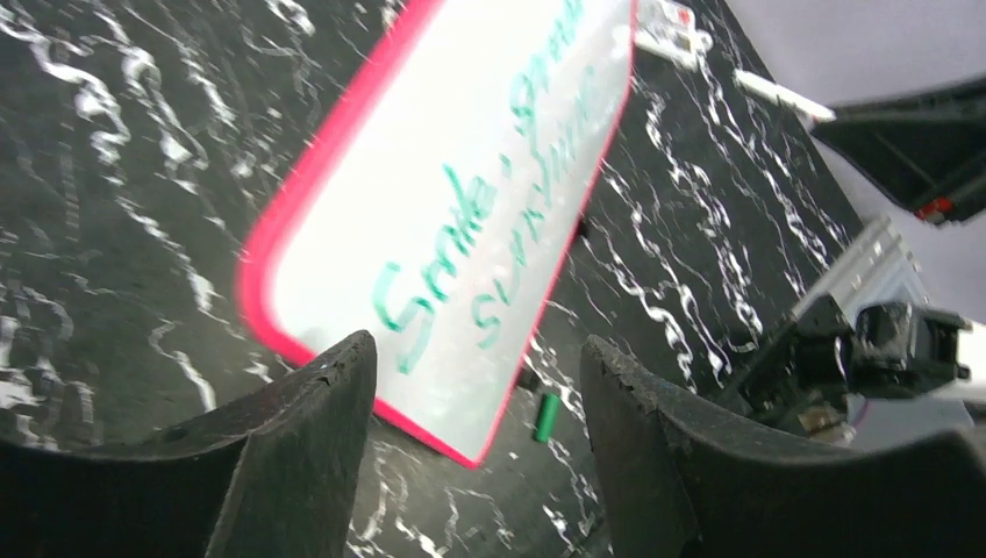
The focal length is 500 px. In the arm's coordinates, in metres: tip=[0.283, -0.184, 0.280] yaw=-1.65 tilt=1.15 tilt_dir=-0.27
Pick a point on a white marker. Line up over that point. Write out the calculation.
White marker: at (751, 81)
Spot straight below the gripper: (406, 363)
Offset right in the image ≈ 0.240 m
Offset up in the image ≈ 0.205 m
Image right, in the arm's axes = (cos(yaw), sin(yaw)) = (cos(-1.65), sin(-1.65)) = (-0.079, -0.997)
Image up, in the arm's axes = (-sin(yaw), cos(yaw)) = (0.997, -0.079)
Move = offset right × image right + offset up × image up = 0.240 × (-0.079, -0.997) + 0.205 × (0.997, -0.079) = (0.185, -0.255) m
New position = tip + move = (0.283, -0.184) + (0.185, -0.255) = (0.468, -0.439) m
Distance to move = √(0.185² + (-0.255)²) = 0.315 m
Lined up to begin with (within 0.02 m)? 0.315 ≥ 0.02, so no
